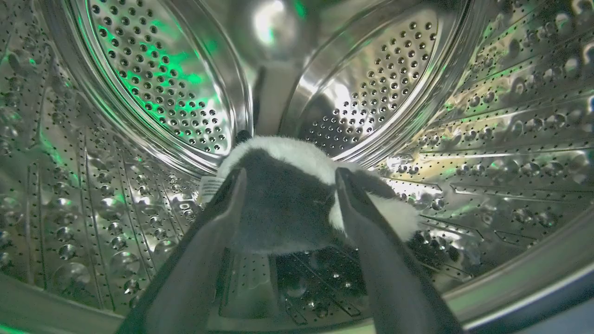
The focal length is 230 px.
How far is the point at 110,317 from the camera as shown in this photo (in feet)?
0.38

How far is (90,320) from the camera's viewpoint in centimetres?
10.9

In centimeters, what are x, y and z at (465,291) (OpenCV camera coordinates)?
(9.4, 7.2, 12.0)

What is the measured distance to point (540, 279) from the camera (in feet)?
0.33

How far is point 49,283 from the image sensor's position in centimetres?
10.7

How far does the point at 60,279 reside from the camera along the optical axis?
0.366 feet

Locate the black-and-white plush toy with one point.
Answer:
[283, 203]

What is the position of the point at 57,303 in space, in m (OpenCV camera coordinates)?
(-0.117, 0.070, 0.104)

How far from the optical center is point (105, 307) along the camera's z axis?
0.387 feet

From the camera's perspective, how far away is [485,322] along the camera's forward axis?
0.10 m

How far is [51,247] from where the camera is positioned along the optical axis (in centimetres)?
11.7
